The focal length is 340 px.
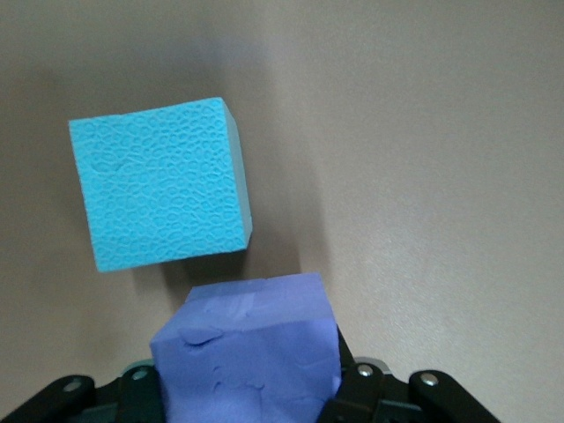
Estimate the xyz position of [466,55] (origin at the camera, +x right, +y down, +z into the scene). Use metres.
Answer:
(0.097, -0.084, 0.180)

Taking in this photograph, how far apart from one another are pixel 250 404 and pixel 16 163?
188 mm

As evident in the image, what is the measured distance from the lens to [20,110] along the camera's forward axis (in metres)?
0.190

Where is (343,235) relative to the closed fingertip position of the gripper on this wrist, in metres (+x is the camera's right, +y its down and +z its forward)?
(0.044, -0.047, 0.028)

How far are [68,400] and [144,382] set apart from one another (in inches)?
0.81

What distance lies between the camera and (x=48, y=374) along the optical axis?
204 mm

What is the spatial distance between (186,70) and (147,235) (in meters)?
0.102

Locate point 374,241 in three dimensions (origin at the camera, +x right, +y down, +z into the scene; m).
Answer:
(0.051, 0.016, 0.191)

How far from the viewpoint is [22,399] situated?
0.677 ft

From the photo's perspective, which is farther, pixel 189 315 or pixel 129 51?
pixel 129 51

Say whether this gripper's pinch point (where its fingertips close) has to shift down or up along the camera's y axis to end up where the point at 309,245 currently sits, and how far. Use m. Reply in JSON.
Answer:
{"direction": "up", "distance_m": 0.041}

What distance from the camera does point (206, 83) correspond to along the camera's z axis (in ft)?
0.608

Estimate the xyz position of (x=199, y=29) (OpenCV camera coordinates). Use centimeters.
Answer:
(-4.6, -9.9, 18.3)

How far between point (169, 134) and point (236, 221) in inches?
1.62

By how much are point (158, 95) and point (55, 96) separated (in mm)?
58

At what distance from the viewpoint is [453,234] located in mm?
190

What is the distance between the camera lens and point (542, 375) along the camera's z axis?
196 millimetres

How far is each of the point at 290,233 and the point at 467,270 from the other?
0.335 ft

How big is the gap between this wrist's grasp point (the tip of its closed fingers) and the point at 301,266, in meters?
0.047

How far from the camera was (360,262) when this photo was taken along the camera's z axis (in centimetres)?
19.3

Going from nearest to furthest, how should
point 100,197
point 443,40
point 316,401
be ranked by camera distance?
point 316,401, point 100,197, point 443,40

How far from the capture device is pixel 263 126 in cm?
18.7

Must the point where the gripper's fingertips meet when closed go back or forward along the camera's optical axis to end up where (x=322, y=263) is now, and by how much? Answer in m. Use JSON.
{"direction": "forward", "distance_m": 0.030}

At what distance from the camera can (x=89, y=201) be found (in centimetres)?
13.0

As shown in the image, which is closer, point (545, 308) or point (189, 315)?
point (189, 315)

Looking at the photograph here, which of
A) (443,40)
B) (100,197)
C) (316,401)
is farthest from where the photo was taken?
(443,40)

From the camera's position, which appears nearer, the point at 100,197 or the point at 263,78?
the point at 100,197
